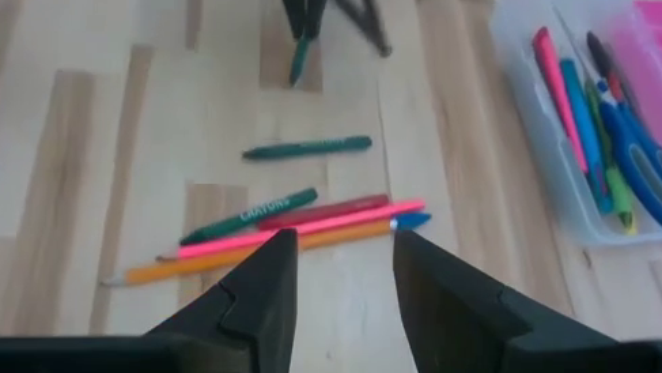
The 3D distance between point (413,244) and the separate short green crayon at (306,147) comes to 20.3 centimetres.
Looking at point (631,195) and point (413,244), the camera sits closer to point (413,244).
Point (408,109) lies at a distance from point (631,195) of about 16.9 centimetres.
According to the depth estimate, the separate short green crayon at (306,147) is 29.3 centimetres from the camera.
